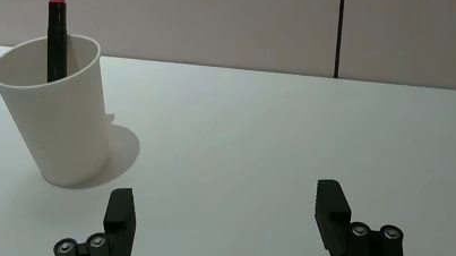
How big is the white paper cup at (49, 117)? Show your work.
True size: about 13.1 cm
Opposite edges: (42, 37), (56, 184)
Size in pixels = sqrt((56 - 42)^2 + (184 - 37)^2) = 148 px
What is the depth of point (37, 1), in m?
0.59
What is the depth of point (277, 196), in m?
0.38
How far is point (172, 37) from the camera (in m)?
0.56
